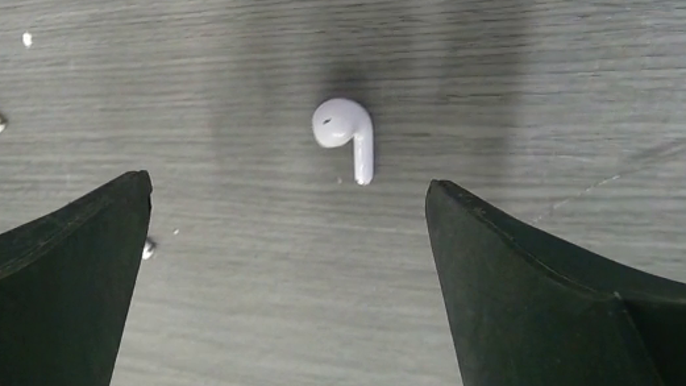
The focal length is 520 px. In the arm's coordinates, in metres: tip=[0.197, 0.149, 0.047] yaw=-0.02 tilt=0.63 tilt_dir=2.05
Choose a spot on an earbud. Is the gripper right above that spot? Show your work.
Earbud: at (341, 120)
Spot straight below the gripper: (320, 153)
Error right in the image ≈ 0.010 m
Error up in the image ≈ 0.016 m
Image right, in the arm's axes = (cos(yaw), sin(yaw)) = (cos(-0.02), sin(-0.02)) = (1.000, -0.020)
Image up, in the arm's axes = (-sin(yaw), cos(yaw)) = (0.020, 1.000)
Move = error right * image right + error up * image up = 0.010 * (1.000, -0.020) + 0.016 * (0.020, 1.000) = (0.010, 0.016) m
Target = tip + move = (0.197, 0.149) + (0.010, 0.016) = (0.207, 0.165) m
Length of the move = sqrt(0.010^2 + 0.016^2) = 0.019 m
Lined up (within 0.02 m)? 0.019 < 0.02, so yes
